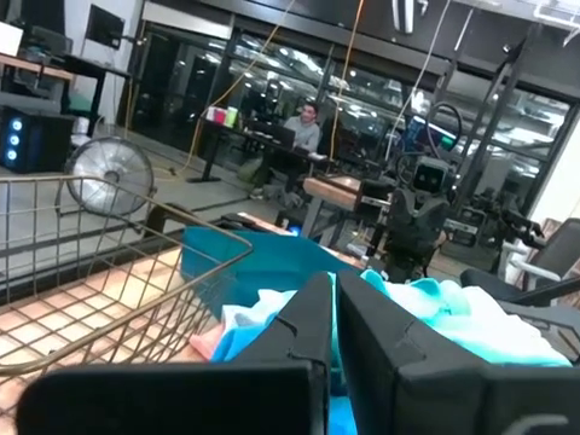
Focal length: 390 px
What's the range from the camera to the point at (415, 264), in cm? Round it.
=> Close to 69 cm.
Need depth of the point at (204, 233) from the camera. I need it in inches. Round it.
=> It's 23 in away.
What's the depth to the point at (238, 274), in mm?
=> It's 642 mm away.
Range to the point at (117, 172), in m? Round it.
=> Estimated at 2.99 m.
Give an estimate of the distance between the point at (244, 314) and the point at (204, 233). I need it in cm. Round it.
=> Somewhere around 21 cm.
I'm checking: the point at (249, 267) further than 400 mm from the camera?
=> Yes.
